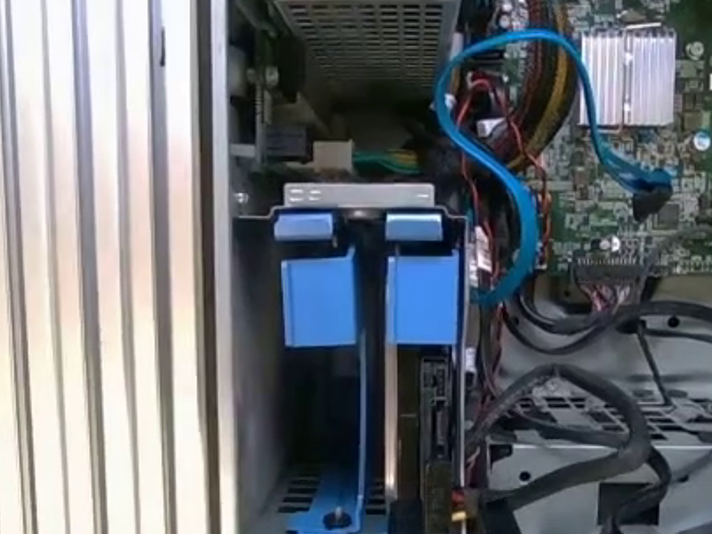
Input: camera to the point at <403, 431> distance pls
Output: 21.0 centimeters
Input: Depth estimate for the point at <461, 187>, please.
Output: 27.8 centimeters
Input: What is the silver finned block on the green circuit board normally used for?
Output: It is normally used to draw heat away from an electronic component.
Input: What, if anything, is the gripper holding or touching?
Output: No gripper is visible in the photo, so nothing can be seen being held or touched by one.
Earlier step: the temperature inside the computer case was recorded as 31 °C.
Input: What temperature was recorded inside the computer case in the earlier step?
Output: The recorded temperature was 31 °C.
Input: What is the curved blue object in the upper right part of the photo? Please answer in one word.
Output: Cable
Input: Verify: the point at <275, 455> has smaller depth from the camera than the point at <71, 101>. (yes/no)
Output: Yes
